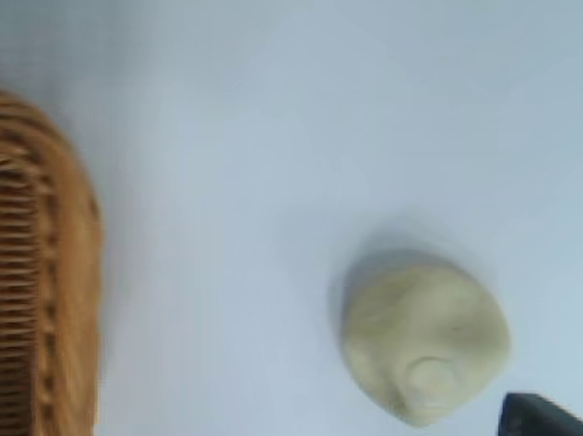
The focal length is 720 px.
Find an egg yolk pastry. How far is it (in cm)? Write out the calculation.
Position in the image: (425, 336)
Edges: (366, 393), (477, 282)
Span in pixels = sqrt((477 - 366)**2 + (393 - 282)**2) = 157 px
Actual span ~ 6.1 cm
Distance from the camera = focal length * actual span / span in pixels = 720 * 6.1 / 157 = 28.0 cm
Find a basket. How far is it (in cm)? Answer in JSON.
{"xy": [59, 277], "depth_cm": 21.8}
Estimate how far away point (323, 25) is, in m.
0.286
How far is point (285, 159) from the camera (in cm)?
29.6
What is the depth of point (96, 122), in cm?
30.3
